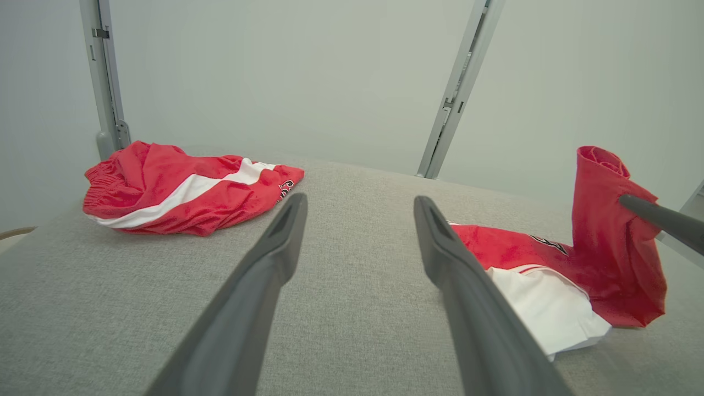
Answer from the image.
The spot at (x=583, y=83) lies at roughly 77.4 cm from the camera.
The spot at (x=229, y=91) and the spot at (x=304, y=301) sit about 74.8 cm from each other.
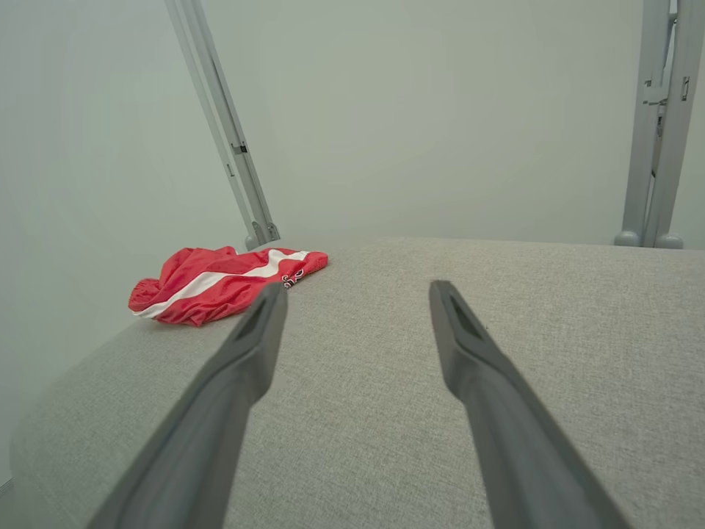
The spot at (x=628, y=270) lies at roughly 35.5 cm from the camera.
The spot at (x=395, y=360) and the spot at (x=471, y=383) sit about 23.2 cm from each other.
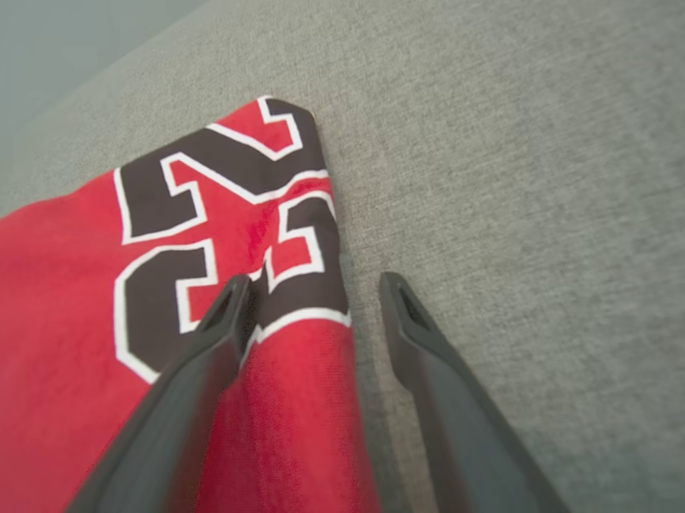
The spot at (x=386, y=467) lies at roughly 8.6 cm from the camera.
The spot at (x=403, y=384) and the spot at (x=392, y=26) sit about 13.6 cm from each other.
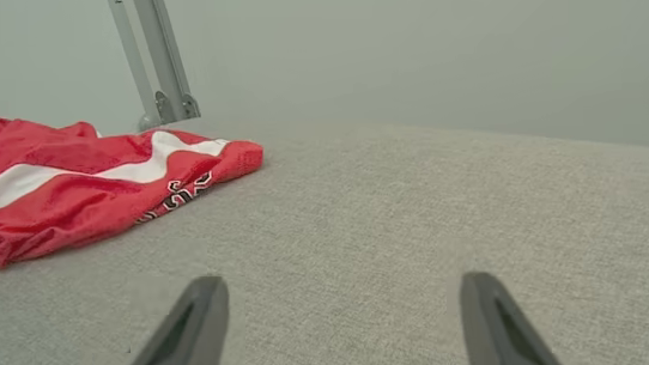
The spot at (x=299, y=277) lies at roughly 29.3 cm from the camera.
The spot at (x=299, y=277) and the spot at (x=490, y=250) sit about 9.4 cm from each other.
